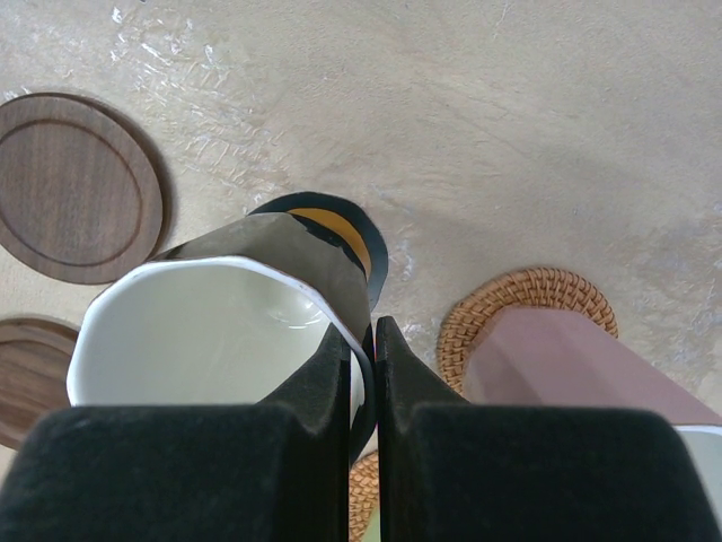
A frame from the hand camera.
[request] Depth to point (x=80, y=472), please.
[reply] roughly 32 millimetres
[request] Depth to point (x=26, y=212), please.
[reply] roughly 209 millimetres
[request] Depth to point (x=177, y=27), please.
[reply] roughly 188 millimetres
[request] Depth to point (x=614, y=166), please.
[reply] roughly 215 millimetres
